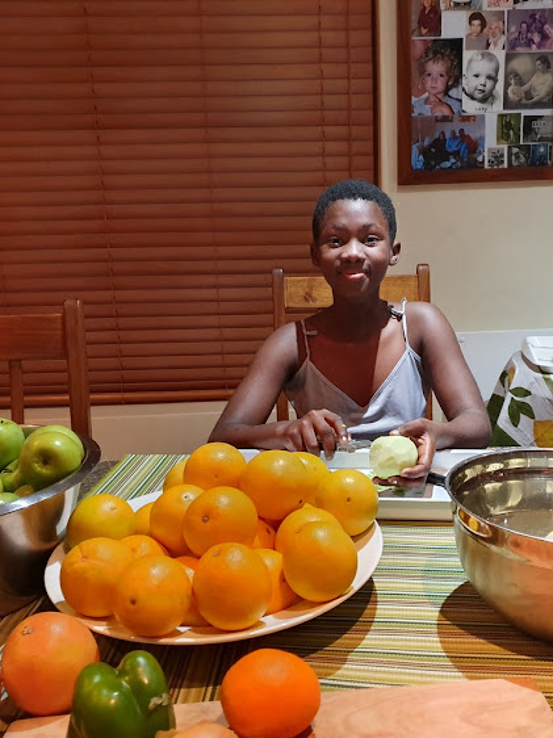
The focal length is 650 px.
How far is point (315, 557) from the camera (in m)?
0.61
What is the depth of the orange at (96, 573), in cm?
59.6
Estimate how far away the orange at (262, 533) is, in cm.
69.3
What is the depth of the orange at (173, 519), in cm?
67.8
